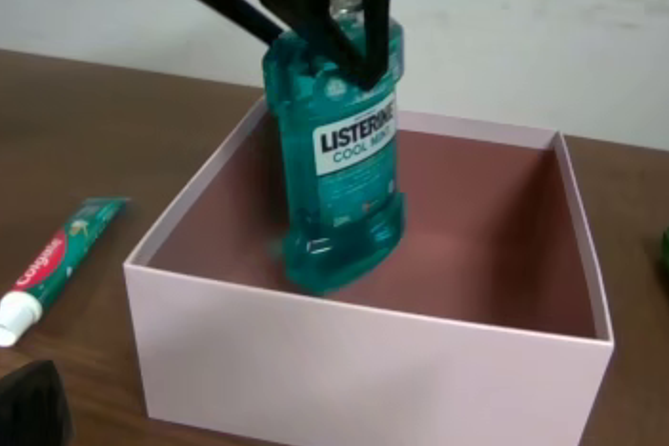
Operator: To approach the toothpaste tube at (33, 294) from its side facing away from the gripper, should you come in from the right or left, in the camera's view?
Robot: Left
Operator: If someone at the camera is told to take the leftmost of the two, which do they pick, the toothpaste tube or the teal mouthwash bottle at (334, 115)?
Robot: The toothpaste tube
